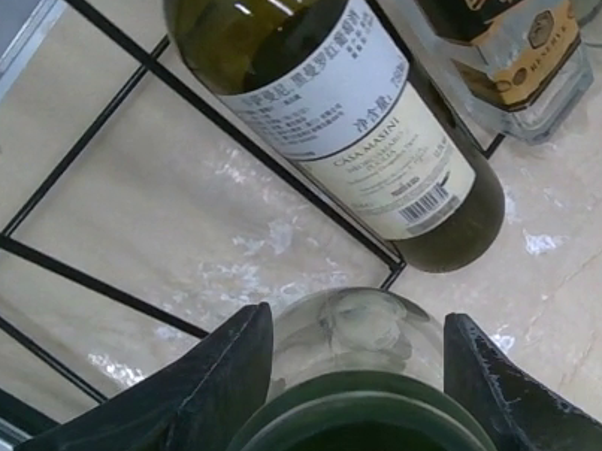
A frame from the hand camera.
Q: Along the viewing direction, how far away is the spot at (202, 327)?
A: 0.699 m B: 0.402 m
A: B: 0.402 m
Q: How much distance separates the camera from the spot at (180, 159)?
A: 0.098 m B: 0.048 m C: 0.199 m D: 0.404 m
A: D: 0.404 m
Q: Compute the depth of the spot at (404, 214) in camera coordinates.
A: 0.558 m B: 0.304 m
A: B: 0.304 m
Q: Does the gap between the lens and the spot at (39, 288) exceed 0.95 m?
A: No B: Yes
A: A: No
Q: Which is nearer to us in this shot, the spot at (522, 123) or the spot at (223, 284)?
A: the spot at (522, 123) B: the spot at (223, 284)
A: A: the spot at (522, 123)
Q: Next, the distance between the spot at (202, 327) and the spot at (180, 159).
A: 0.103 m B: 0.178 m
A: A: 0.103 m
